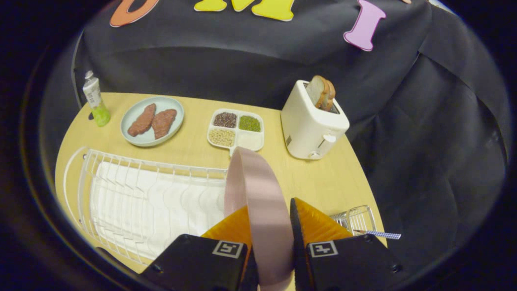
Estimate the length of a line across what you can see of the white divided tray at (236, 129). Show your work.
Real size ≈ 17.3 cm
Opposite edges: (209, 128), (264, 137)
Size in the image = √((264 − 209)² + (137 − 128)²) = 56 px
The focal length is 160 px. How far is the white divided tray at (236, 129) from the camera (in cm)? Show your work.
Distance = focal length × real size ÷ size in the image = 160 × 17.3 ÷ 56 = 49.4 cm
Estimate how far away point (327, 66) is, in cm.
58.9
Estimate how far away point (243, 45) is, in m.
0.459
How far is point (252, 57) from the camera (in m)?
0.507
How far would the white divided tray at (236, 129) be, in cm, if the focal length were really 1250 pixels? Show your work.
Distance = focal length × real size ÷ size in the image = 1250 × 17.3 ÷ 56 = 386.2 cm
